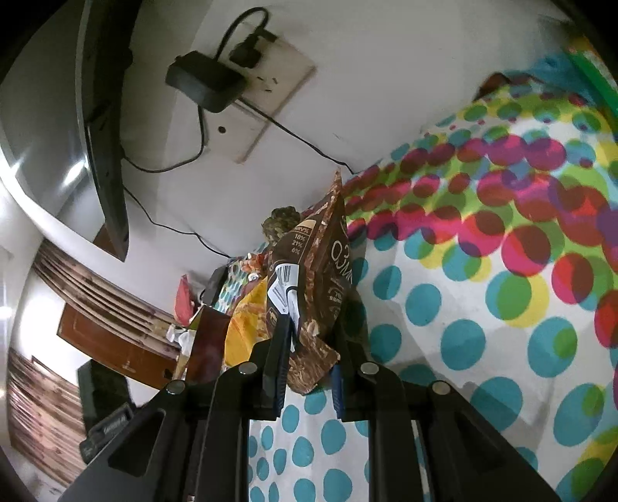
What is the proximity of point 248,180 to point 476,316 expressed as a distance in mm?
315

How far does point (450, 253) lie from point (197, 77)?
0.231 m

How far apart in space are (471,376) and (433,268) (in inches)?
2.59

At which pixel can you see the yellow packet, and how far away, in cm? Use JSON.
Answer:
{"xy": [243, 328], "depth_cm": 19.7}

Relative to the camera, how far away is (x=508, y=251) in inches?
3.38

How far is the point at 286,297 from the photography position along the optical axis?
12.8 centimetres

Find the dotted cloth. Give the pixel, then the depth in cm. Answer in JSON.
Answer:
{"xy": [463, 328], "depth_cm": 9.2}

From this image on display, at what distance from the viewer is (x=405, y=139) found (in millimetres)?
204

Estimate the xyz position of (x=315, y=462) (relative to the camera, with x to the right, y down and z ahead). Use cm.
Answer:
(0.5, 13.3, 11.6)

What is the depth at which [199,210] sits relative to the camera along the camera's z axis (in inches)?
16.28

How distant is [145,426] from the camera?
0.160 ft

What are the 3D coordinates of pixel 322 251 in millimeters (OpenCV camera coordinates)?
(8, -6, 131)

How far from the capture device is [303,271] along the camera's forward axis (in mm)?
129

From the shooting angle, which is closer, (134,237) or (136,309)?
(134,237)

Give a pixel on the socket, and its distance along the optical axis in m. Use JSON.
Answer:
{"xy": [262, 92], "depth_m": 0.188}

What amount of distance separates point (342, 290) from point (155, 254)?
791mm

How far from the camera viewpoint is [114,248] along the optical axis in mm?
459

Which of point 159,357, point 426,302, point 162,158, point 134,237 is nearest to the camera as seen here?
point 426,302

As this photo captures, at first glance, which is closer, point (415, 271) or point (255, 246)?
point (415, 271)

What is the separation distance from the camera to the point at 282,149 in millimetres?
258
